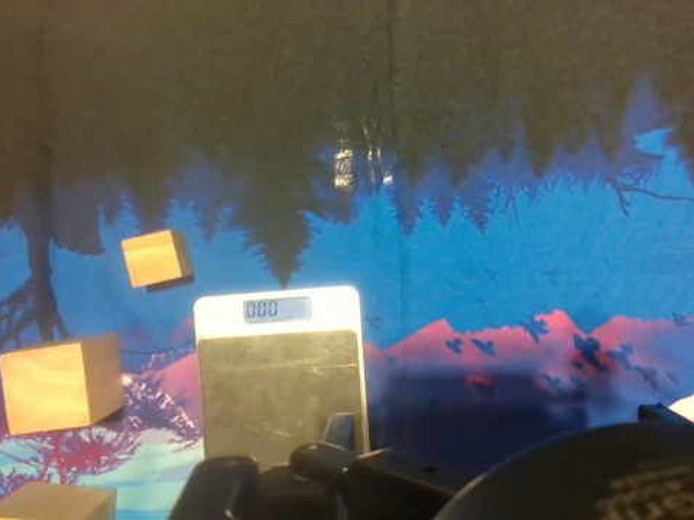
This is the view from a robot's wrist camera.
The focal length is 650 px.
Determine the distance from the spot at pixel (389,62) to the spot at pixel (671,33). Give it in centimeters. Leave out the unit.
18.2
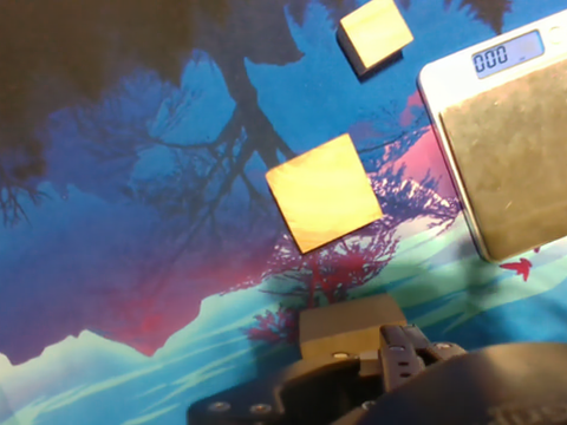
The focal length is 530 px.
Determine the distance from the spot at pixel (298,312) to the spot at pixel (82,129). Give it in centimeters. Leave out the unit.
17.4
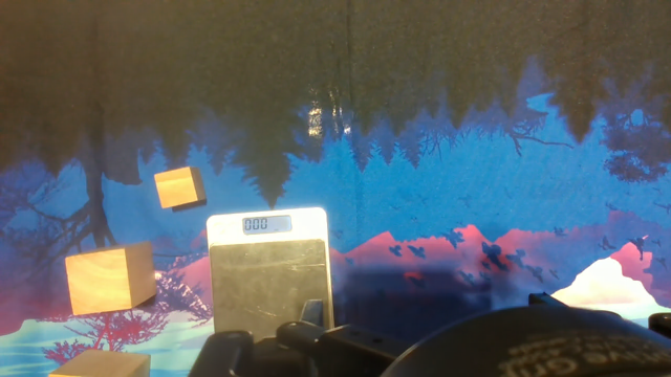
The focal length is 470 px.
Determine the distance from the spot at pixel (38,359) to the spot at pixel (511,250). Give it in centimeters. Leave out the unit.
44.0
